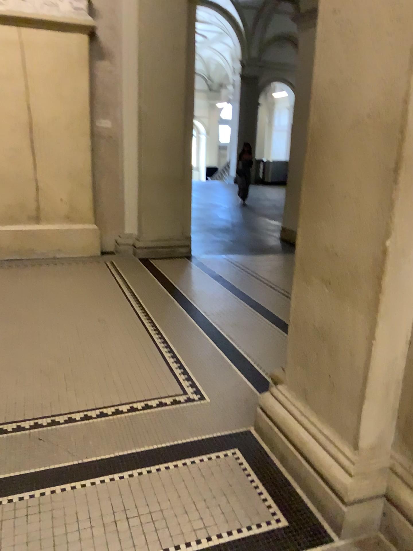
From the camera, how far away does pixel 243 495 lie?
1862 millimetres

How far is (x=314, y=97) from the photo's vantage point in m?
1.81

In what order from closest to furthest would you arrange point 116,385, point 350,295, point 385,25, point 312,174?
point 385,25
point 350,295
point 312,174
point 116,385

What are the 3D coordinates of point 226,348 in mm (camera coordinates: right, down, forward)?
(130, 524, 3217)

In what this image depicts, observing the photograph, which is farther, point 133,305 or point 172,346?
point 133,305

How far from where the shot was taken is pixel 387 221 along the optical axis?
4.95 ft

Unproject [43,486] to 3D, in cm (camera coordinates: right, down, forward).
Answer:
(-67, 86, 187)

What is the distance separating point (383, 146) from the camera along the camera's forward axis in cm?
149

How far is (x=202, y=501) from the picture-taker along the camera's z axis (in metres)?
1.82

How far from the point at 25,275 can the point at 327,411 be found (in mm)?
3786

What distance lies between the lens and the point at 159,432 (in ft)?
7.42

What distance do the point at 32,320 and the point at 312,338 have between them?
2.44 m

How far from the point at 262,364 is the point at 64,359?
4.21 feet

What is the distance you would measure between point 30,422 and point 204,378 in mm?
1010

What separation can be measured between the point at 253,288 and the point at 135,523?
9.87ft

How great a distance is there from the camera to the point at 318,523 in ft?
5.72

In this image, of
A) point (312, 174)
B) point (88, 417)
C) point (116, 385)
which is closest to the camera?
point (312, 174)

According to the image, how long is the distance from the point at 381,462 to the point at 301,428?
347 millimetres

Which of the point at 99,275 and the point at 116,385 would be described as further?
the point at 99,275

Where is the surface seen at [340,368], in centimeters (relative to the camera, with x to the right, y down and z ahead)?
(51, 37, 178)

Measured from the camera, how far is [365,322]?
163cm

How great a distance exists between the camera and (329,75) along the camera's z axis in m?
1.72

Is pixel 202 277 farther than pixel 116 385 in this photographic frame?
Yes
